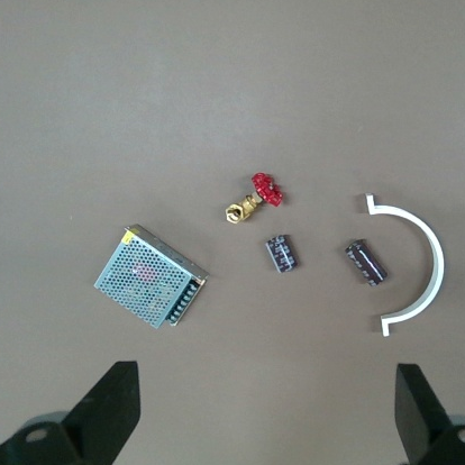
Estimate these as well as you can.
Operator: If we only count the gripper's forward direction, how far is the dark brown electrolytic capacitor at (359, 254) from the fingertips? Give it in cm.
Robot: 43.0 cm
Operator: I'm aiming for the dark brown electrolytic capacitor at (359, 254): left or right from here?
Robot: right
